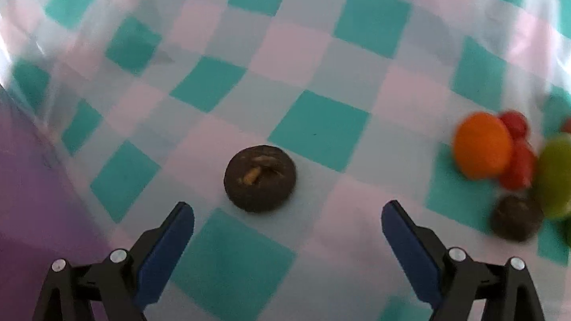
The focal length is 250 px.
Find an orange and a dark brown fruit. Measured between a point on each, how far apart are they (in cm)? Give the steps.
Orange: pixel (482, 142), depth ≈ 12.3 cm
Dark brown fruit: pixel (259, 178), depth ≈ 14.3 cm
Difference across the image ≈ 14.6 cm
Depth difference = 14.3 − 12.3 = 2.0 cm
Total distance = √(difference across the image² + depth difference²) = √(14.6² + 2.0²) = 14.7 cm
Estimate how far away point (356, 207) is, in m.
0.14
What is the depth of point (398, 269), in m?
0.12
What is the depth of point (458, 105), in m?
0.18
